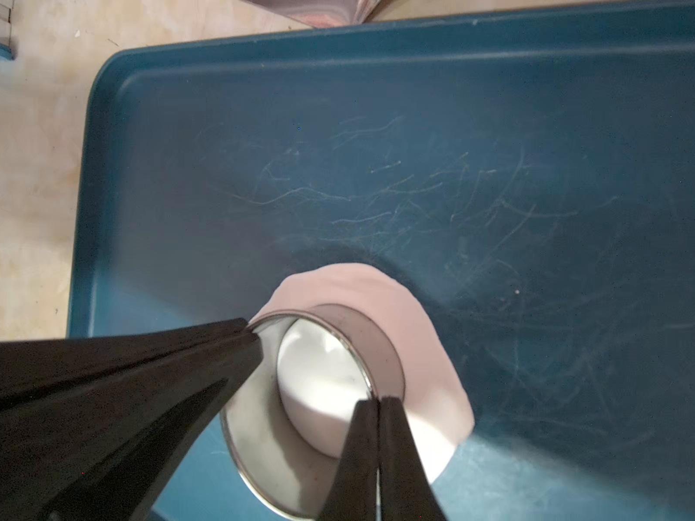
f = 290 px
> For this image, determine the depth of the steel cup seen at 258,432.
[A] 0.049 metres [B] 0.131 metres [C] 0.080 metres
[B]
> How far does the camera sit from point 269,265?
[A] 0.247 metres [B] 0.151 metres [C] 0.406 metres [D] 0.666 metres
[B]
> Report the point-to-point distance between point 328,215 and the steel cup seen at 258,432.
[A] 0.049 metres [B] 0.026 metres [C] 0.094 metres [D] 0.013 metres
[C]
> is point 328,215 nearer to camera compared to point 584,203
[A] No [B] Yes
[A]
